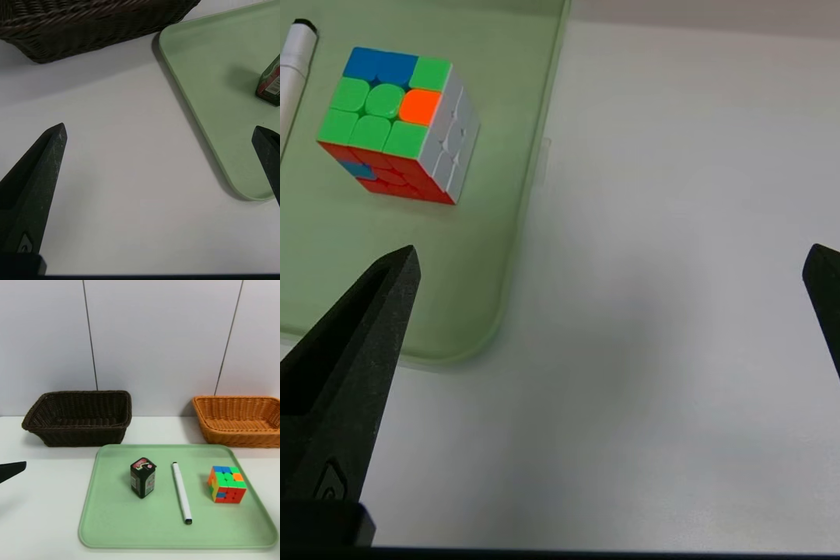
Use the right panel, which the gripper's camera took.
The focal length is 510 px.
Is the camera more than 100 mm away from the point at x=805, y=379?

yes

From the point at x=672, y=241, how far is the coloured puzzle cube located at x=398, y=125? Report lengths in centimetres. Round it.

About 15 cm apart.

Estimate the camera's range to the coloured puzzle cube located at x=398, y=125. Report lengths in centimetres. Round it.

I'd say 24 cm.

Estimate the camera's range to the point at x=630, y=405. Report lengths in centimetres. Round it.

The point at x=630, y=405 sits about 25 cm away.

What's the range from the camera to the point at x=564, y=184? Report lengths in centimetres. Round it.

Close to 29 cm.

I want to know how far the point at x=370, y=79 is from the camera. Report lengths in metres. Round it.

About 0.25 m.

